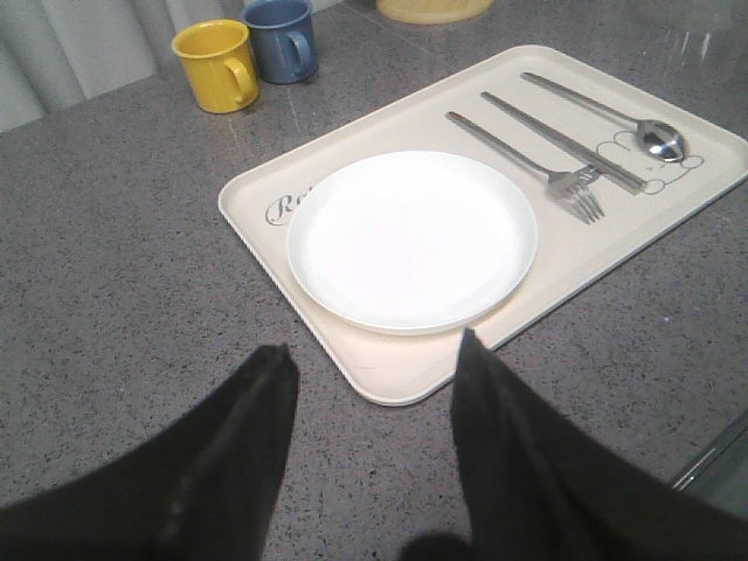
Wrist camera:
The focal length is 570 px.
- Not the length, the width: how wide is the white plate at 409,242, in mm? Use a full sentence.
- The true width of the white plate at 409,242 is 181 millimetres.
